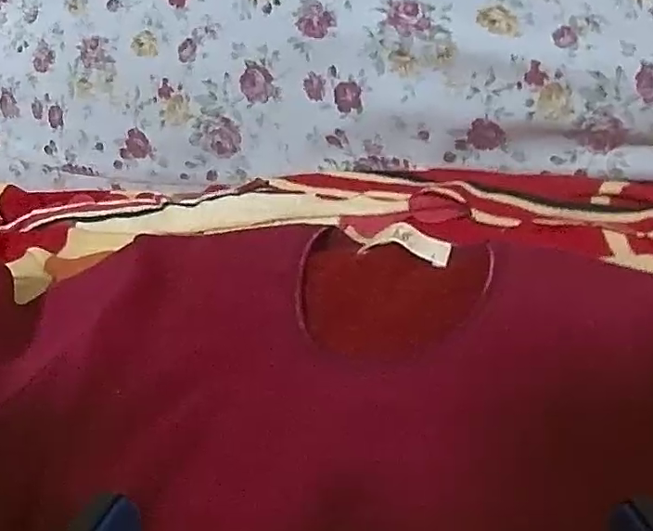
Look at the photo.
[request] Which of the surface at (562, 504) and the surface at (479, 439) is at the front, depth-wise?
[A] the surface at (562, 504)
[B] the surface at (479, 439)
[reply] A
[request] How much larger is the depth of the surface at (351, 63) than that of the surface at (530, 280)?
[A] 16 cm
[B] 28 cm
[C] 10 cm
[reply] C
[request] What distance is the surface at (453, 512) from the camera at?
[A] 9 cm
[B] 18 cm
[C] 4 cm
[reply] B
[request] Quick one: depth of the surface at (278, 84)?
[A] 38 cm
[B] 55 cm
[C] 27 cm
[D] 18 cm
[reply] A
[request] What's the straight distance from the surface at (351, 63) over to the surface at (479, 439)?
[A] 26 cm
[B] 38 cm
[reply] A
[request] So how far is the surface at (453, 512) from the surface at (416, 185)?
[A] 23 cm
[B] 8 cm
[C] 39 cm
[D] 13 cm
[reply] A
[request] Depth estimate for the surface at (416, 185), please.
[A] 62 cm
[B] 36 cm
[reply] B
